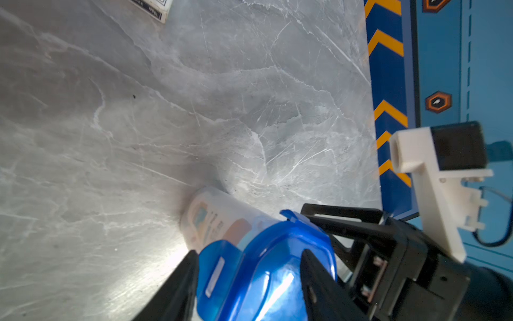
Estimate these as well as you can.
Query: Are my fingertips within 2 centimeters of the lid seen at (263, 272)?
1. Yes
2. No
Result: 1. Yes
